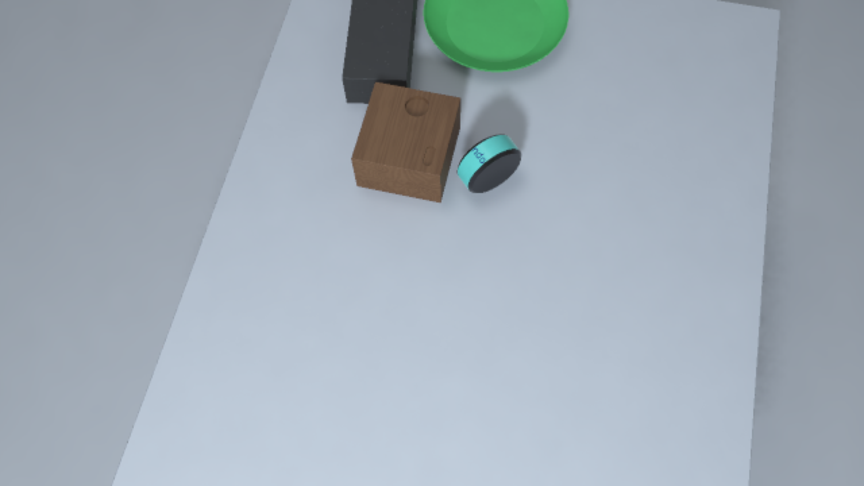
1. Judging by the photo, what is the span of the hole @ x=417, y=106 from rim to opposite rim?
~33 mm
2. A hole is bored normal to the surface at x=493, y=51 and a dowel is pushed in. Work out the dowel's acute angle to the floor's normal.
~0 deg
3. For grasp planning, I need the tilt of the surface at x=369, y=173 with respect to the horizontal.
~90 deg
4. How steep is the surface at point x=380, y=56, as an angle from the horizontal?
~0 deg
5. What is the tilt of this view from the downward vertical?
~25 deg
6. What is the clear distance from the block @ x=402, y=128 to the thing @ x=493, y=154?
~16 mm
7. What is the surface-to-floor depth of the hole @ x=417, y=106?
~7 mm
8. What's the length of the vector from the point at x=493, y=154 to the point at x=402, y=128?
~126 mm
